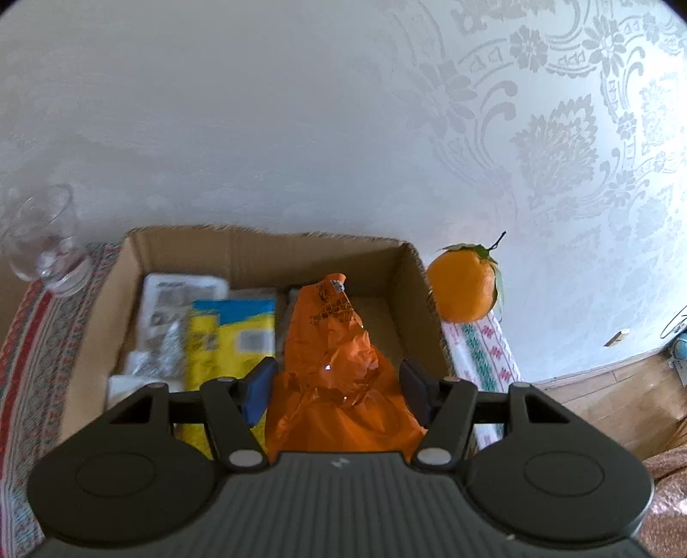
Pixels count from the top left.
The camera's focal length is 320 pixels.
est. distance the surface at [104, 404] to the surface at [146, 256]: 13.2 cm.
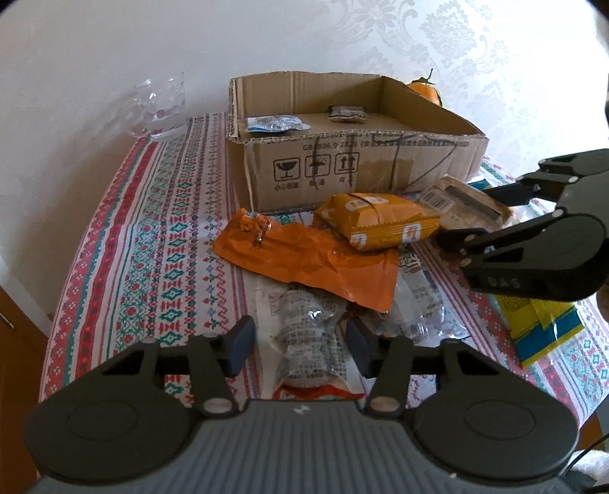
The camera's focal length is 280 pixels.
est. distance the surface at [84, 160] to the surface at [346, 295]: 54.2 cm.
